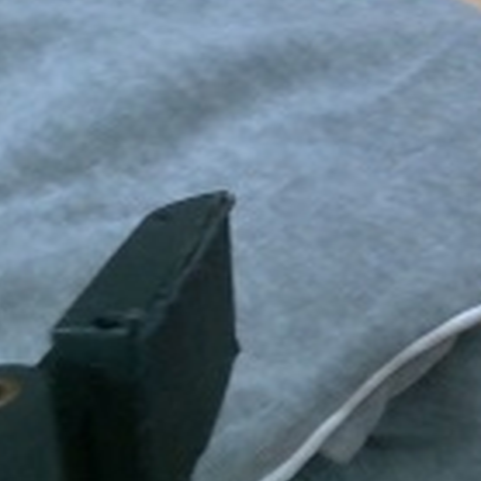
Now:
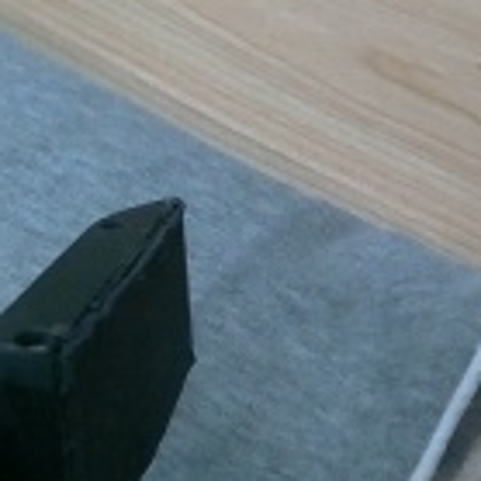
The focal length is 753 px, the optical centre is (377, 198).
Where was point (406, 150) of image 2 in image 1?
hidden
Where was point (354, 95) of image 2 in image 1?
hidden
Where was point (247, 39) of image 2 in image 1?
hidden
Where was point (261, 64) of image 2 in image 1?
hidden
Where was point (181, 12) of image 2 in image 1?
hidden
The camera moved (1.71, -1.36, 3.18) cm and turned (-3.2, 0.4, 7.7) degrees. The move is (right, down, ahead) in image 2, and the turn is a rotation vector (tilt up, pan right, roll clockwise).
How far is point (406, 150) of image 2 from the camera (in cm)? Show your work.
In image 1: hidden, so can't triangulate
Estimated depth ≈ 17.8 cm
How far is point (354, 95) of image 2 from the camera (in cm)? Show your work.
In image 1: hidden, so can't triangulate
Estimated depth ≈ 18.7 cm
